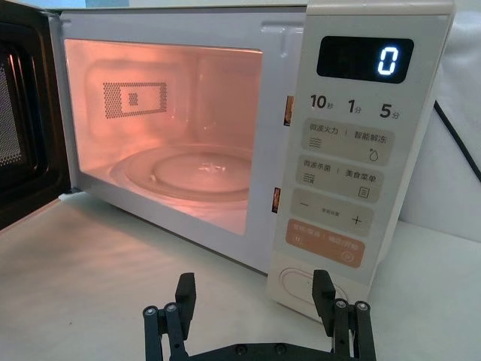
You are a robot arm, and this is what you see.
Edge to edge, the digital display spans 1 in.
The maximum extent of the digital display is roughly 2 in.
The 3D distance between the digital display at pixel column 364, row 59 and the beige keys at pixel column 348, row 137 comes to 2 in.
